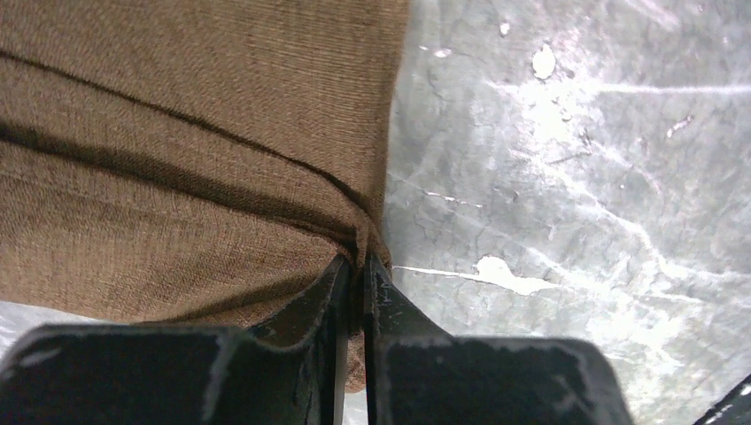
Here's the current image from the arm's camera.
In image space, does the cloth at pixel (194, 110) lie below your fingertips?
no
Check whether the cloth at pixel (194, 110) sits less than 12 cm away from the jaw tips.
yes
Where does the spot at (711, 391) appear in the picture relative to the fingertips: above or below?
below
